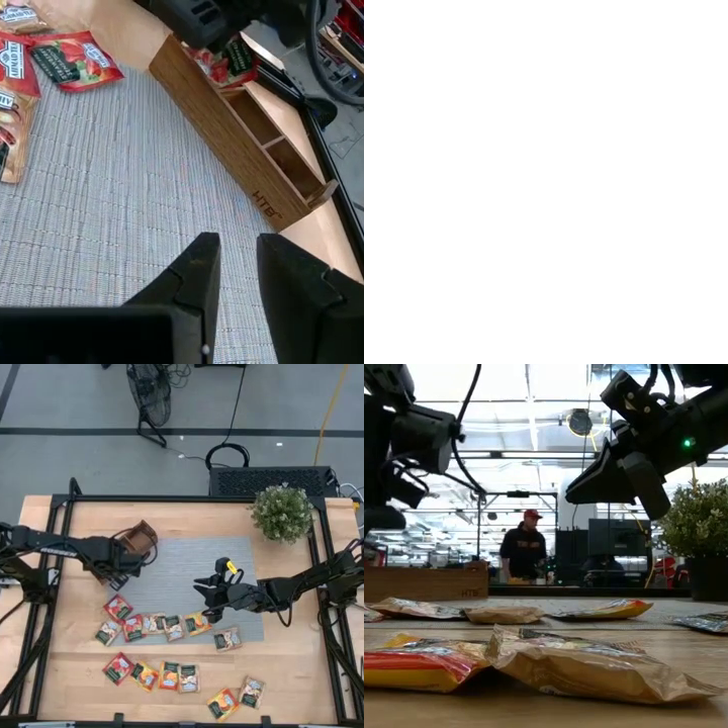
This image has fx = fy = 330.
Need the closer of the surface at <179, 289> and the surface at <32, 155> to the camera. the surface at <179, 289>
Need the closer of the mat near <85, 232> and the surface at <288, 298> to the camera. the surface at <288, 298>
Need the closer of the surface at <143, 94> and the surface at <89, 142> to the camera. the surface at <89, 142>
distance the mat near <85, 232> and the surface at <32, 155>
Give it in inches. about 2.6 inches
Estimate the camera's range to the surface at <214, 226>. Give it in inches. about 11.7 inches
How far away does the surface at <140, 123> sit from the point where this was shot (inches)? about 12.6 inches
